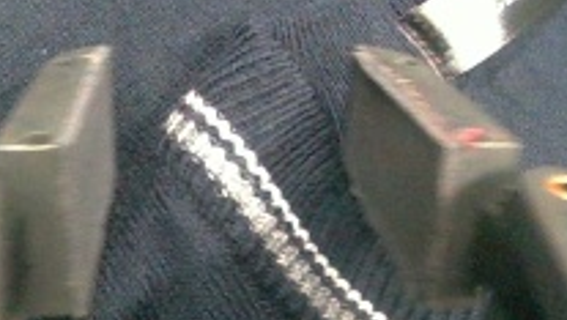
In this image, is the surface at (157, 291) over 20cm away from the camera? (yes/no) no
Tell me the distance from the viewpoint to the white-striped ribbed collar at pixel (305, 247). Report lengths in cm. The depth is 9.7cm.
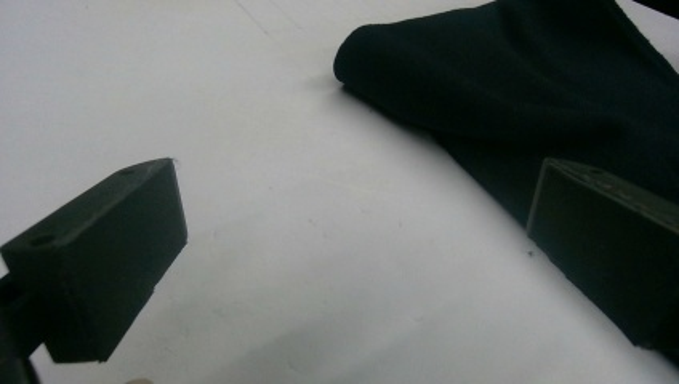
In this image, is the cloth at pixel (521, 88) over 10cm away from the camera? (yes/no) yes
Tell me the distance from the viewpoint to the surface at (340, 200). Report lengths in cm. The depth is 16.8cm.
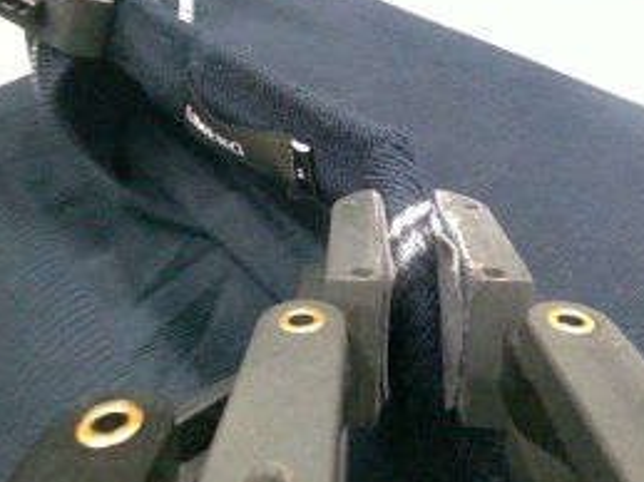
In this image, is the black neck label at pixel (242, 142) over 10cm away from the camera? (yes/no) yes
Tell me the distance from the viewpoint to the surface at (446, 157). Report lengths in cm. The depth is 25.4cm.
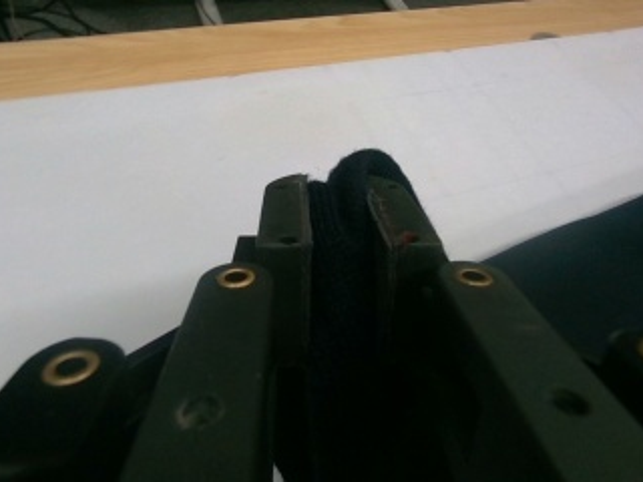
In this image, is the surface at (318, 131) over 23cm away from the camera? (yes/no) yes
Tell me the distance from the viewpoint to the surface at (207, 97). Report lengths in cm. The depth is 31.8cm.
